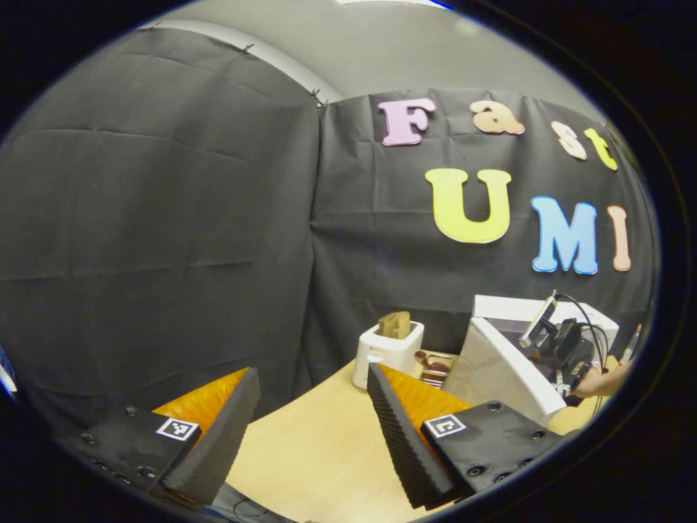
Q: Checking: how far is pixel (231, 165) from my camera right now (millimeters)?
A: Looks like 647 mm.
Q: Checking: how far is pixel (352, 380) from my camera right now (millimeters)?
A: Looks like 576 mm.
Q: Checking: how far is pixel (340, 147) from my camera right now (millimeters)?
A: Looks like 1026 mm.
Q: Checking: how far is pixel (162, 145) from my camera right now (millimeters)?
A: Looks like 425 mm.
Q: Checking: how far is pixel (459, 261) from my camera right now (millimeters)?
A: Looks like 810 mm.
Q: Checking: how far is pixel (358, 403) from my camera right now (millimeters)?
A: Looks like 474 mm.
